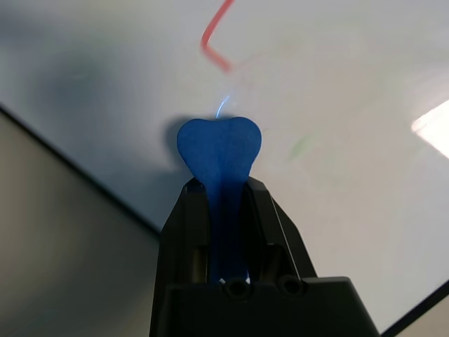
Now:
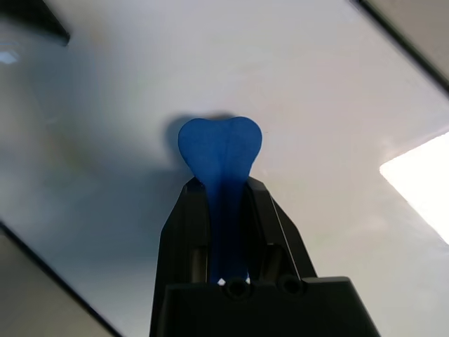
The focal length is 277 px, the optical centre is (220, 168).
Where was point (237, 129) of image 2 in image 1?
moved
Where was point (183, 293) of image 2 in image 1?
on the gripper
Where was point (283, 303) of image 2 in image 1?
on the gripper
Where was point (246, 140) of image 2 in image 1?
moved
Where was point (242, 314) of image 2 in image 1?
on the gripper
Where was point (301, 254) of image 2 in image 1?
on the gripper
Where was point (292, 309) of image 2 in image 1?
on the gripper
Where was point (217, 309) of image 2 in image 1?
on the gripper
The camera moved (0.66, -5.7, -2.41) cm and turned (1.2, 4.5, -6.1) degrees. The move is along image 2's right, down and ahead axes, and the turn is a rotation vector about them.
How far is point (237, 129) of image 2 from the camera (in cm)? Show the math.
Match in image 1: it moved, so can't triangulate
Depth ≈ 12.5 cm
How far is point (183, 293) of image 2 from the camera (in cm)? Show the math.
Match in image 1: it moves with the camera, so can't triangulate
Depth ≈ 6.4 cm
